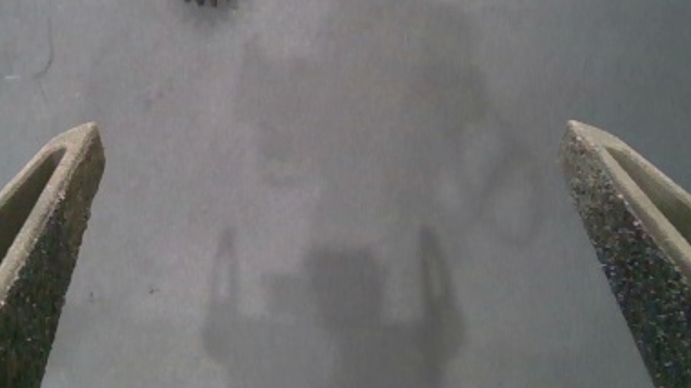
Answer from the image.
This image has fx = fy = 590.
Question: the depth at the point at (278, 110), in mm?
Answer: 317 mm

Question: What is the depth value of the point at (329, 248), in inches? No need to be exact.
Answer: 12 in

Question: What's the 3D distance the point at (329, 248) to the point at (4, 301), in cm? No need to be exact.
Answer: 24 cm

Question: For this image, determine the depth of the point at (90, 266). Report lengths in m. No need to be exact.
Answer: 0.31 m

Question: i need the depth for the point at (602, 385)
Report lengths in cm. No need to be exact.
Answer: 32 cm

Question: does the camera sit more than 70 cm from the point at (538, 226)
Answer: no

